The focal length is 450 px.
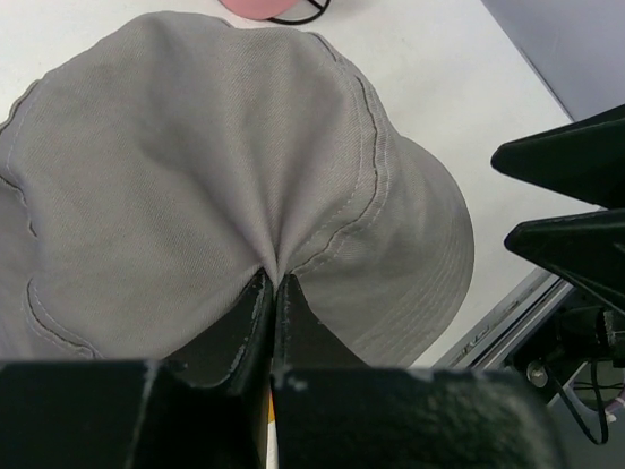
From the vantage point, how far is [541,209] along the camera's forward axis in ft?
2.030

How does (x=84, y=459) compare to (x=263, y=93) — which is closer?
(x=84, y=459)

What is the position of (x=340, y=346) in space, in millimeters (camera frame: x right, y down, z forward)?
(5, 21, 86)

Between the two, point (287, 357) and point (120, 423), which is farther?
point (287, 357)

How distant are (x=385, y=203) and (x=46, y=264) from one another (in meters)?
0.110

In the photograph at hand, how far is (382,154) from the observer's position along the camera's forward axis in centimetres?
14.9

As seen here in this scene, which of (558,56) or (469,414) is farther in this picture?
(558,56)

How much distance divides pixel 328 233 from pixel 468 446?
0.114 metres

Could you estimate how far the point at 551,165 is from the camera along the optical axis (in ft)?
0.740

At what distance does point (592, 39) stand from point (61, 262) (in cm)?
78.7

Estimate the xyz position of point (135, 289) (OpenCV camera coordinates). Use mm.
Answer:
(-56, 17, 139)

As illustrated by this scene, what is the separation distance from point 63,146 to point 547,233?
180mm

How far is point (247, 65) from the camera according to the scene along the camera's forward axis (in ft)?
0.470

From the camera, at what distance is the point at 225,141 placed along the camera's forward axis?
0.137 meters

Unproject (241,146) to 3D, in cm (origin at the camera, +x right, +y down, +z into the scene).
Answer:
(-2.2, -2.7, 13.8)

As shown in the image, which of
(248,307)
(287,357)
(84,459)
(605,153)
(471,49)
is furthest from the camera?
(471,49)

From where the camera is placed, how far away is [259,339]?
91 millimetres

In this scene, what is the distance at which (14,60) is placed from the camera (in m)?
0.440

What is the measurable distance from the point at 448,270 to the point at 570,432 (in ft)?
1.518

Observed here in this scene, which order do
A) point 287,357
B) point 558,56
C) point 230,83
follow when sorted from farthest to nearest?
point 558,56 → point 230,83 → point 287,357

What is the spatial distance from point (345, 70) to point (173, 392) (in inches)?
5.48

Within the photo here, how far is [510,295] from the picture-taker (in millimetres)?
564

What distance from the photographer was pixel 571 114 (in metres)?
0.757
